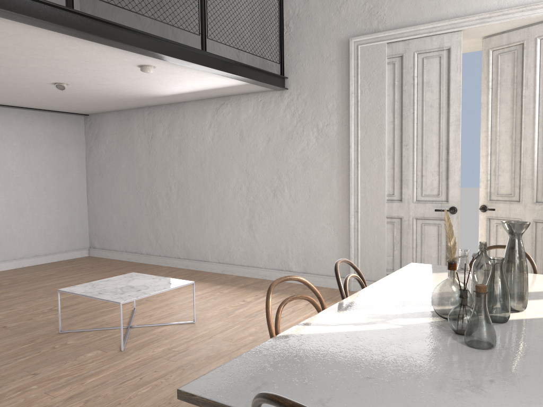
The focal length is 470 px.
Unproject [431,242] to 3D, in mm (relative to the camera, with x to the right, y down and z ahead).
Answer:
(1730, 378, 5088)

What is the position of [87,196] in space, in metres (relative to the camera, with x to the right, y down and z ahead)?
(-3.24, -0.19, 8.27)

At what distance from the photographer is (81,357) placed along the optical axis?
3604 mm

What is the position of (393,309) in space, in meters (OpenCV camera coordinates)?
(0.54, 0.45, 2.08)

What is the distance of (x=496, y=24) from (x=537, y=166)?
4.75ft

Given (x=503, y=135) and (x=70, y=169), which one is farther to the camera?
(x=70, y=169)

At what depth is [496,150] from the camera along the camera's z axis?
16.3 ft

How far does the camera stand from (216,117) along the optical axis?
6.56 m

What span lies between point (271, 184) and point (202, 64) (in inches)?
79.9

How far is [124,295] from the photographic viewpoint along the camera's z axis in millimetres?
3923

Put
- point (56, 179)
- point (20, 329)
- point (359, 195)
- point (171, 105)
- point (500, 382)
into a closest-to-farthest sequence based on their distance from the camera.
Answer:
point (500, 382) < point (20, 329) < point (359, 195) < point (171, 105) < point (56, 179)

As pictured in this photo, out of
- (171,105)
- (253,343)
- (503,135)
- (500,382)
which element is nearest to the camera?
(500,382)

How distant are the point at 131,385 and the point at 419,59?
4.20 metres

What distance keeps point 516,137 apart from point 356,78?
5.94 ft

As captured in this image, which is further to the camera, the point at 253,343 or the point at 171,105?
the point at 171,105

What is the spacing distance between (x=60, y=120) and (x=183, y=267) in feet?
10.8

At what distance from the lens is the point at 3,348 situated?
3.82 m

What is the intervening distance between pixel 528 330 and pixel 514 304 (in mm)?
249

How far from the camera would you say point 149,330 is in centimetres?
423

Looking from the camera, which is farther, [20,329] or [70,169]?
[70,169]

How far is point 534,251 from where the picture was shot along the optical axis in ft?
15.4

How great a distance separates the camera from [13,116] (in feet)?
23.5

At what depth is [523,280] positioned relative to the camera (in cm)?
199
